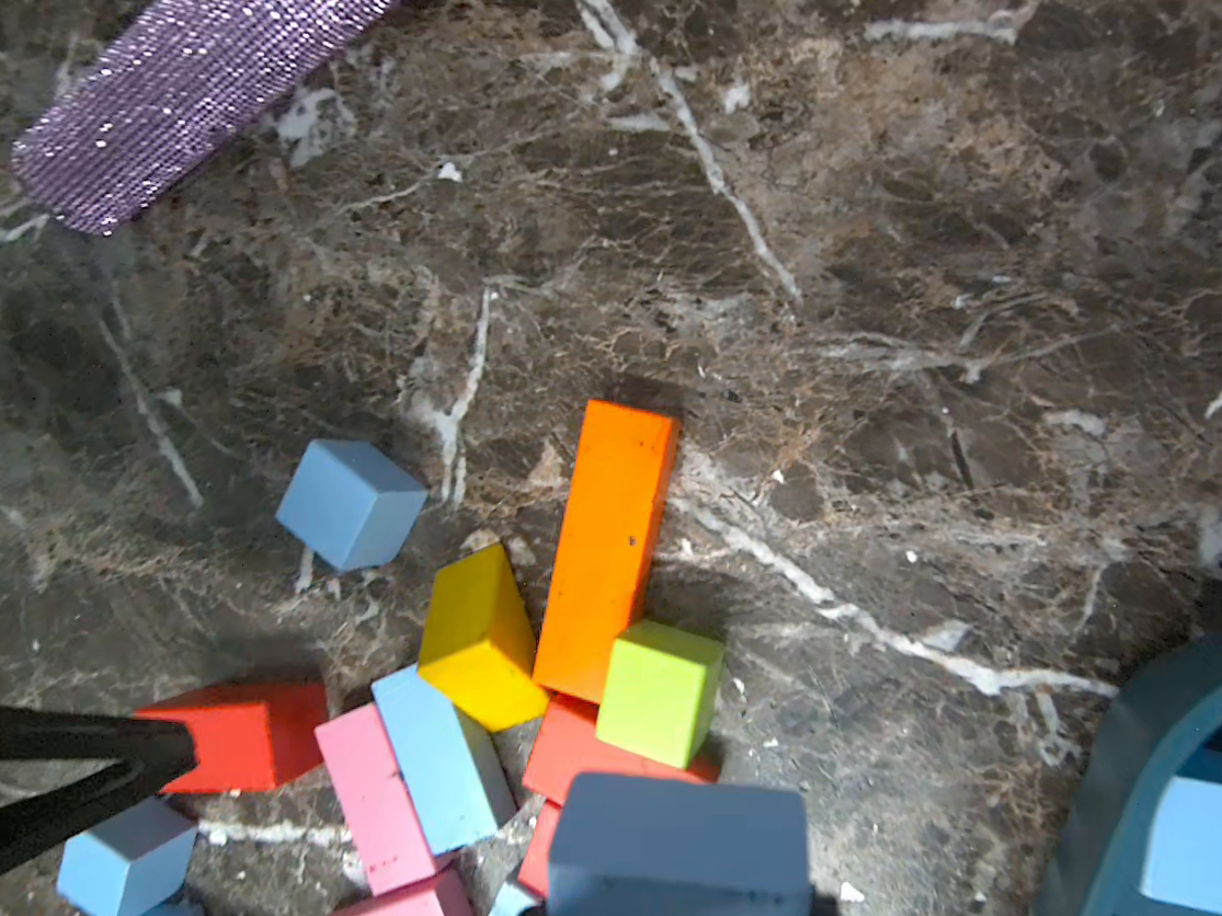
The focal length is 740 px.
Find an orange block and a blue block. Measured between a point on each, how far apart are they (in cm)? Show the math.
Orange block: at (628, 441), depth: about 23.0 cm
Blue block: at (351, 505), depth: about 23.9 cm
Offset across the image: about 9.2 cm
Depth offset = 23.9 - 23.0 = 0.9 cm
Total distance = sqrt(offset across the image^2 + depth offset^2) = sqrt(9.2^2 + 0.9^2) = 9.2 cm
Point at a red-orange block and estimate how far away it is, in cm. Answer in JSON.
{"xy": [255, 724], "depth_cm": 25.3}
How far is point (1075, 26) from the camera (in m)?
0.206
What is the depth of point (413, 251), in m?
0.261
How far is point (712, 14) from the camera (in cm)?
23.0
